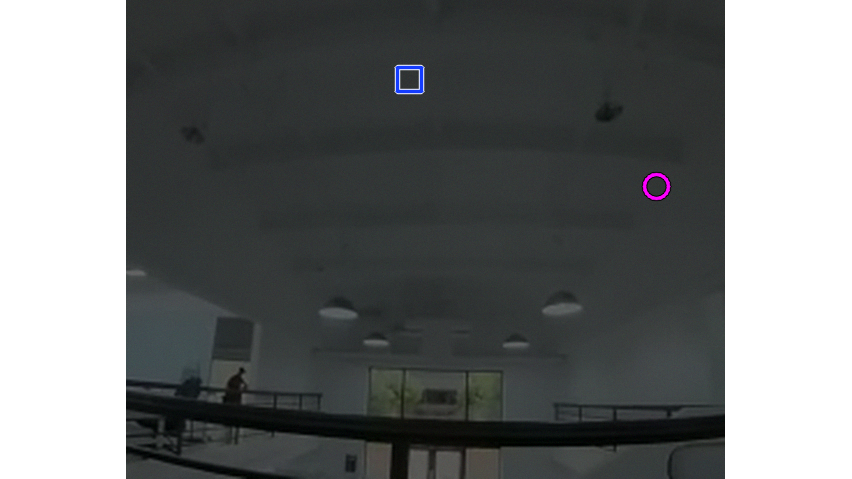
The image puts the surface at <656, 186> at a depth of 412 centimeters.
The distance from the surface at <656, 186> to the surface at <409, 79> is 326 centimeters.
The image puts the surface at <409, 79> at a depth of 314 centimeters.
